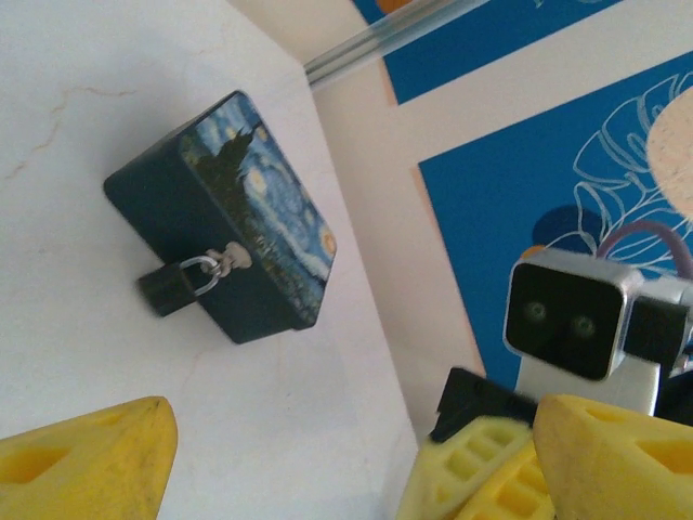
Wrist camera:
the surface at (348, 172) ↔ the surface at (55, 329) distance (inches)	24.1
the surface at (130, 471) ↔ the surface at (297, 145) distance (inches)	22.8
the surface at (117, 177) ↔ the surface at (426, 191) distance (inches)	21.3
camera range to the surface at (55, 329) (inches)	9.2
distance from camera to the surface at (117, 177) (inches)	11.3
